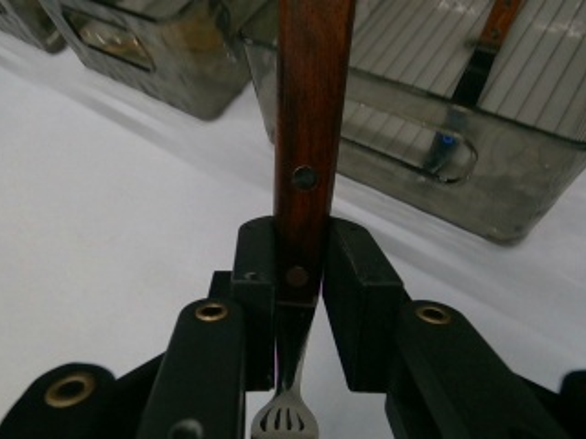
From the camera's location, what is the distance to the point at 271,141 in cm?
24.6

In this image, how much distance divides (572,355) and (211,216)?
176mm

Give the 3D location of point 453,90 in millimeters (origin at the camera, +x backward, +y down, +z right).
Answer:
(-250, -79, 97)

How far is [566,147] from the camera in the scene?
13.7cm

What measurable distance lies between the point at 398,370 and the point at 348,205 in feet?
0.500

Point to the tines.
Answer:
(284, 419)

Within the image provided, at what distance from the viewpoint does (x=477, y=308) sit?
0.182 metres

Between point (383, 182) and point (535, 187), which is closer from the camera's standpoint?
point (535, 187)

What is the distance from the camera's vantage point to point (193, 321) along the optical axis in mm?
63

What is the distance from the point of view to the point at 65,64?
0.321 m

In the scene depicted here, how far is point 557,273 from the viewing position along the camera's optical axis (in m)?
0.188

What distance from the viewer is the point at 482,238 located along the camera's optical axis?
0.201 m

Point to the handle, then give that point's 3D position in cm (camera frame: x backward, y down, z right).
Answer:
(312, 110), at (-7.6, -2.1, 0.3)

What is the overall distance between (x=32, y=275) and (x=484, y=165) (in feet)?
0.794

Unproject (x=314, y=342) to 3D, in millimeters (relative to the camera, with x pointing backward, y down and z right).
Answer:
(-188, 58, 9)

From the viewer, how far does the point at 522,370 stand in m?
0.167

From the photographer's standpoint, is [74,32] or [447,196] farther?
[74,32]

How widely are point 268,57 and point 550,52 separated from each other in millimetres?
184

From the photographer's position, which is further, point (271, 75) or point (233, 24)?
point (233, 24)
